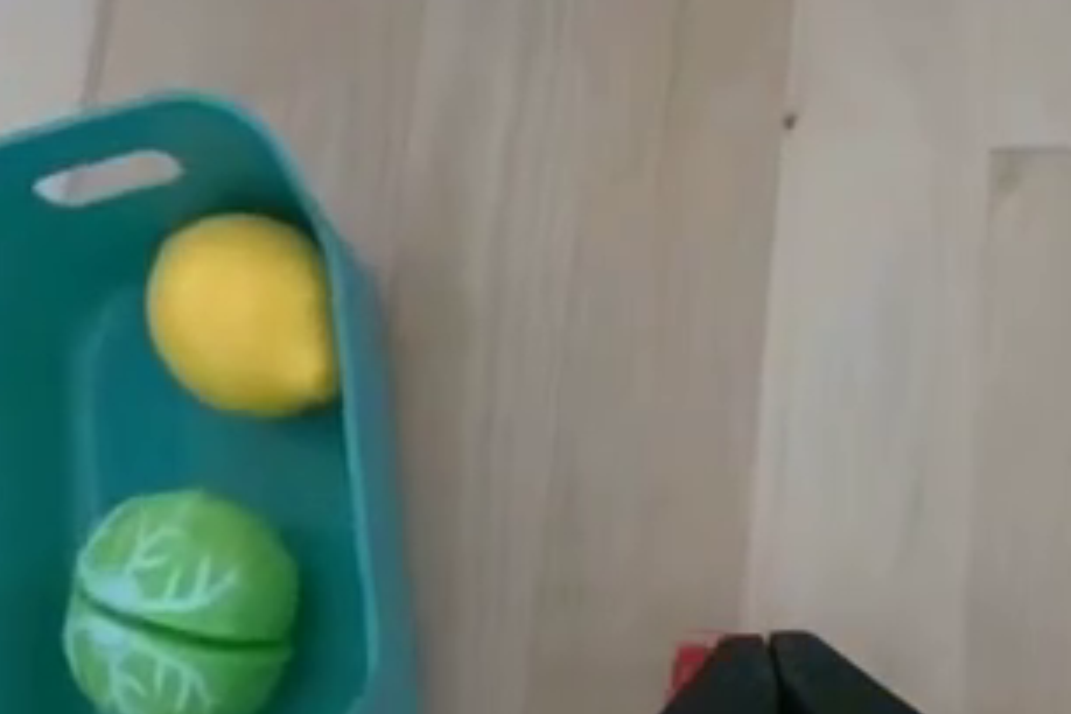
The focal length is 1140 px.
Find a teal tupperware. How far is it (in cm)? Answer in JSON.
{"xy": [22, 421], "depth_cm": 27.3}
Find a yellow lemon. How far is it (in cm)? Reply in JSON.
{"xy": [239, 285], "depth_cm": 23.9}
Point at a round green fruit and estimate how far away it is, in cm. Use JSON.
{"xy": [183, 572], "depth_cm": 22.9}
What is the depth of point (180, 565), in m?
0.229
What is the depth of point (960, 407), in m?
0.244
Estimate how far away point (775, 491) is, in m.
0.250
